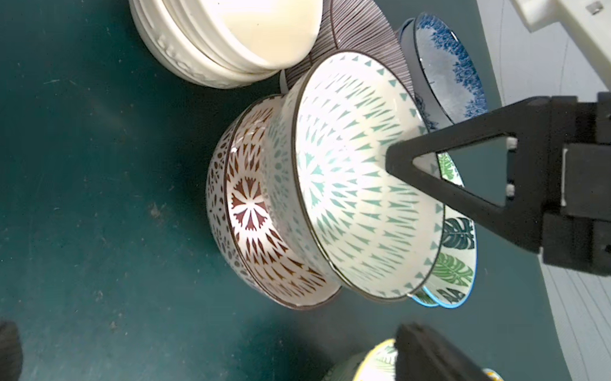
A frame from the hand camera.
Input: i need the depth for the point at (508,228)
In centimeters, please.
Output: 21.9
Input: Guess how far the point at (299,275) is from the lens. In centimeters, please.
Output: 22.3
Input: How far would I have to move to get from the point at (299,275) to the point at (386,186) in a straight line, in centimeters?
Output: 7.9
Input: Which of the point at (230,204) and the point at (386,186) is at the front, depth-wise?
Output: point at (230,204)
Input: The point at (326,262) and the point at (127,16): which one is nearer to the camera?
Output: point at (326,262)
Input: Is the point at (93,12) less than 10 cm out from the lens? Return a boolean.
Output: False
